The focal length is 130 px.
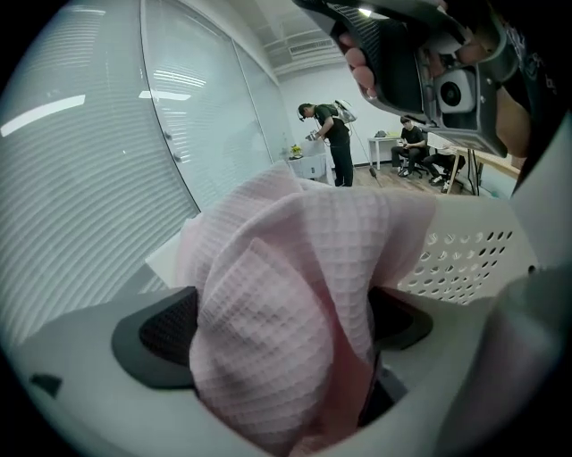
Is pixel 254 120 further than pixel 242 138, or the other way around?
pixel 254 120

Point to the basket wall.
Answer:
(464,259)

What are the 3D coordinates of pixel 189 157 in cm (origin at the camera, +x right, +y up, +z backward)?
(-39.9, 28.9, -45.6)

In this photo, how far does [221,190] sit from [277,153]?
126.2 centimetres

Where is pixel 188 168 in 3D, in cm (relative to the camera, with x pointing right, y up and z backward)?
(-39.2, 23.8, -45.3)

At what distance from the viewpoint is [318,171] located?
1947 mm

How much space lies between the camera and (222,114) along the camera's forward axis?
64.3cm

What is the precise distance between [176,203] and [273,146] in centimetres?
140.7

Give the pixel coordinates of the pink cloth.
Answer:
(286, 294)

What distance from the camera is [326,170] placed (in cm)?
191.5

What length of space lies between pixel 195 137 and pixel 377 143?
12.083 ft

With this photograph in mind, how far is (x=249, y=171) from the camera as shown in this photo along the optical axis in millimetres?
939

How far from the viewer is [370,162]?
9.642ft

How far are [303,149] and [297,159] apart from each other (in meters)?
0.190

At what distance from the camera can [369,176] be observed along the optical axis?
246.7 cm

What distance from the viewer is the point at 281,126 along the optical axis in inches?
80.50

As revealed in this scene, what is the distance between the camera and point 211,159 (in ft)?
1.907

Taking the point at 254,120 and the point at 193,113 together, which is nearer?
the point at 193,113

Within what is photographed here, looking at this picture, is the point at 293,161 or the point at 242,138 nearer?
the point at 242,138
